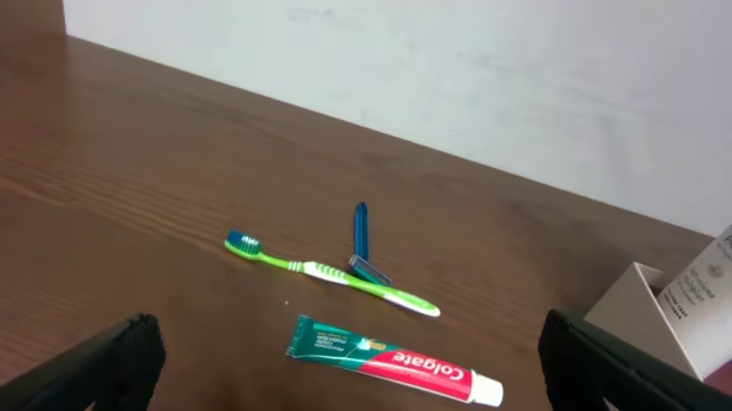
Operator: Give me the fingertip distance to the toothpaste.
Robot: ~7.3 in.
Operator: Fingertips: closer than 4 in to the toothbrush located at [242, 244]? Return a boolean.
Robot: False
